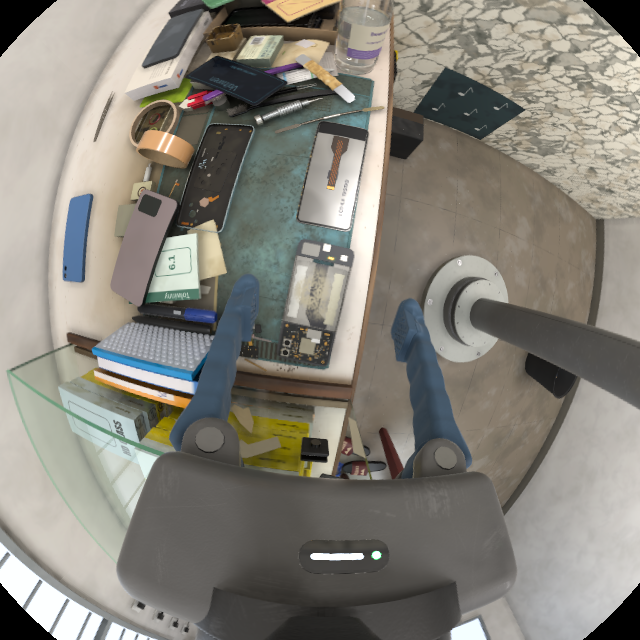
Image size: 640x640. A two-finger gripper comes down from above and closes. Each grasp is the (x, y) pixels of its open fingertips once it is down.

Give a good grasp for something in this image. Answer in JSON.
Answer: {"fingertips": [[154, 163], [170, 132]]}

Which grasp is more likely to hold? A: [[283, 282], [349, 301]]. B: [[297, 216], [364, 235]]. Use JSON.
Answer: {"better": "A", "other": "misses"}

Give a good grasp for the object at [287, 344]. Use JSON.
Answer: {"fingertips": [[279, 297], [347, 311]]}

